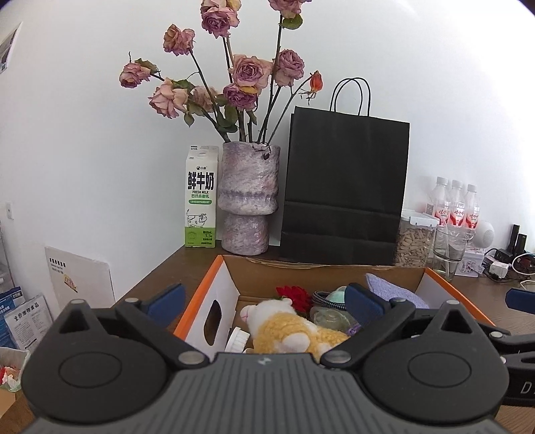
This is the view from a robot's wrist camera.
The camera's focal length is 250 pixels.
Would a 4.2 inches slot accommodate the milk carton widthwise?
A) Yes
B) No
A
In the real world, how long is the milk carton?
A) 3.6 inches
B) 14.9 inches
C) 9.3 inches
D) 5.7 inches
C
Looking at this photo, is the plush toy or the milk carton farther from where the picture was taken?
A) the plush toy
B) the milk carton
B
